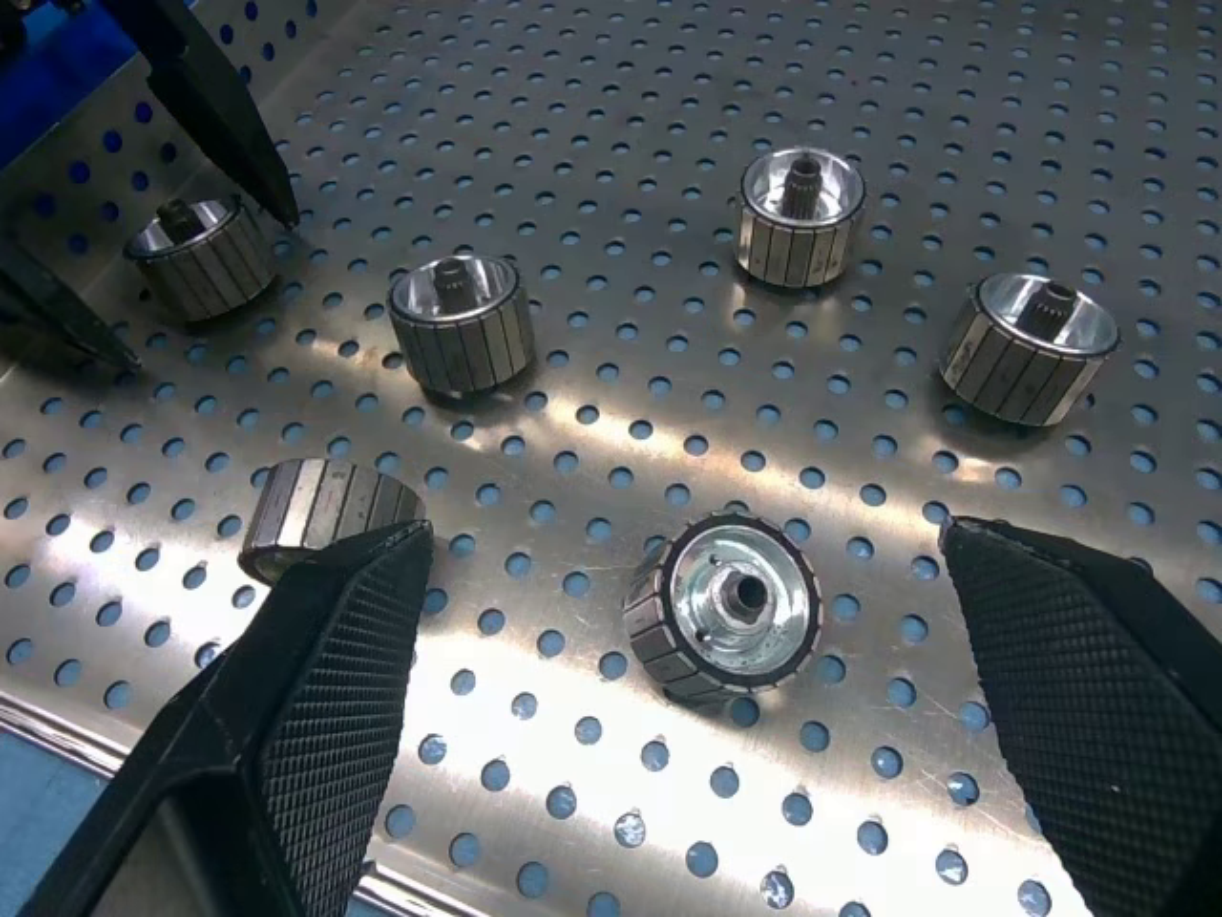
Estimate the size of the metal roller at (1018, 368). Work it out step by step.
Physical size ≈ 3.8 cm
Edge pixels: (995, 416), (1061, 284)
Apparent size = √((1061 - 995)² + (416 - 284)²) = 148 px
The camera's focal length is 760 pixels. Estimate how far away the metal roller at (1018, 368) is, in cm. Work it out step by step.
Distance from the camera = focal length × physical size / apparent size = 760 × 3.8 / 148 = 19.5 cm
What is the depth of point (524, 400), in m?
0.220
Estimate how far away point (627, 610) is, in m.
0.169
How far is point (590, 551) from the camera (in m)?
0.195
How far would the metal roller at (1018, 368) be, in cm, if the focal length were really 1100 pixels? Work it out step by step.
Distance from the camera = focal length × physical size / apparent size = 1100 × 3.8 / 148 = 28.2 cm
